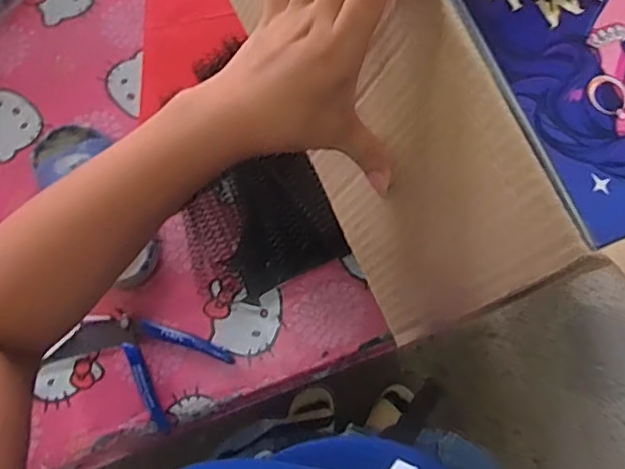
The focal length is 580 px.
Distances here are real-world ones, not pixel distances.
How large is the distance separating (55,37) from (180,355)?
0.382 metres

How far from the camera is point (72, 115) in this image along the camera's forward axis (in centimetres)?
61.9

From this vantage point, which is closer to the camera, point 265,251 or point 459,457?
point 265,251

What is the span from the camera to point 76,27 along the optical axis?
64.4 cm

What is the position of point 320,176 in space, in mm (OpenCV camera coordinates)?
(6, -42, 426)

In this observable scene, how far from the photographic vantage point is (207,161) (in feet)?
1.054

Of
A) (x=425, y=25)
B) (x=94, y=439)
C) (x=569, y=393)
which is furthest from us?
(x=569, y=393)

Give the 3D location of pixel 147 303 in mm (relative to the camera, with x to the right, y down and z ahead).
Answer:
(-159, 66, 562)

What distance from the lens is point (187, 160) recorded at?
1.041ft

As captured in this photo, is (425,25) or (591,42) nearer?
(425,25)

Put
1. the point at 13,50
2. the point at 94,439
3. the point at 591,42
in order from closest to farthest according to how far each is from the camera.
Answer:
1. the point at 591,42
2. the point at 94,439
3. the point at 13,50

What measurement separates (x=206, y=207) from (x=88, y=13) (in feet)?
0.887

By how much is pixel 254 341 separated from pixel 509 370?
951 millimetres

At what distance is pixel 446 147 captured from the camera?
0.320m

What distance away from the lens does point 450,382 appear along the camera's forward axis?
4.448ft

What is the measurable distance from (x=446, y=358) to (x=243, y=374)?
2.945 feet

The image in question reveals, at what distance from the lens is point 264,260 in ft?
1.853

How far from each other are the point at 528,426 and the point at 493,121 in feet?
3.984

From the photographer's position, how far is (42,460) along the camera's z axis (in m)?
0.531

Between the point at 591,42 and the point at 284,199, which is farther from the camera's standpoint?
the point at 284,199

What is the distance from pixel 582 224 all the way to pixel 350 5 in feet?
0.573

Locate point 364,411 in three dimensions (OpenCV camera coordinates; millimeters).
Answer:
(120, 409, 1339)

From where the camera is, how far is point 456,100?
0.996ft
